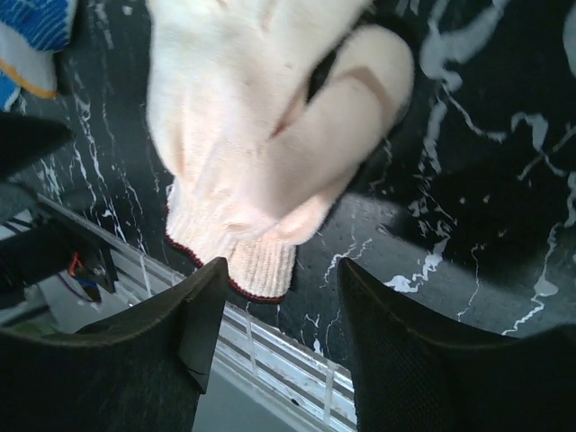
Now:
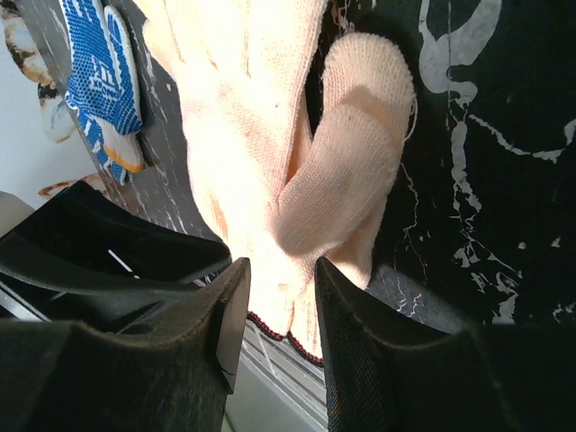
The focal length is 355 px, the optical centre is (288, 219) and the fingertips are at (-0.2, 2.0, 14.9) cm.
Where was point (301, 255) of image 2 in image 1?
[270, 206]
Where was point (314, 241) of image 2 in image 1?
[288, 195]
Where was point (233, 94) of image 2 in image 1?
[238, 41]
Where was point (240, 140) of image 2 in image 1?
[238, 87]
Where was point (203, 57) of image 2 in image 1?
out of view
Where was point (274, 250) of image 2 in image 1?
[240, 196]
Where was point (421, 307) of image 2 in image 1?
[369, 250]
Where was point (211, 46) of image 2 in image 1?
out of view
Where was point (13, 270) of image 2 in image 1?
out of view
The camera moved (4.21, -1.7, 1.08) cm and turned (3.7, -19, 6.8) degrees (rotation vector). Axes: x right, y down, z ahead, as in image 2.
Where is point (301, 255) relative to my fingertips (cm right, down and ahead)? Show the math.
In image 1: (270, 206)
Lens distortion: small
Without the rotation = (270, 206) rotated by (-3.7, 19, -6.8) degrees = (390, 224)
Shift in x = 390 - 301 = 89 px
Pixels from centre = 390 - 288 = 102 px
Depth = (focal length * move right - pixels from centre * move ahead) / shift = (355 * 4.21 - 102 * 1.08) / 89 = (1494.55 - 110.16) / 89 = 1384.39 / 89 = 15.6 cm
Right of the camera = (x - centre x) * depth / focal length = (301 - 288) * 15.6 / 355 = 0.6 cm
Down from the camera = (y - centre y) * depth / focal length = (255 - 219) * 15.6 / 355 = 1.6 cm
Offset = (right, down, depth) - fingertips = (0.6, 1.6, 15.6) - (-0.2, 2.0, 14.9) = (0.8, -0.4, 0.7) cm
Between the fingers? maybe
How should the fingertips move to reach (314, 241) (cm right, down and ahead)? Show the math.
In image 1: (288, 195)
Lens distortion: small
Without the rotation = (288, 195) rotated by (-3.7, 19, -6.8) degrees = (408, 210)
Shift in x = 408 - 314 = 94 px
Pixels from centre = 408 - 288 = 120 px
Depth = (focal length * move right - pixels from centre * move ahead) / shift = (355 * 4.21 - 120 * 1.08) / 94 = (1494.55 - 129.6) / 94 = 1364.95 / 94 = 14.5 cm
Right of the camera = (x - centre x) * depth / focal length = (314 - 288) * 14.5 / 355 = 1.1 cm
Down from the camera = (y - centre y) * depth / focal length = (241 - 219) * 14.5 / 355 = 0.9 cm
Offset = (right, down, depth) - fingertips = (1.1, 0.9, 14.5) - (-0.2, 2.0, 14.9) = (1.3, -1.1, -0.4) cm
Between the fingers? maybe
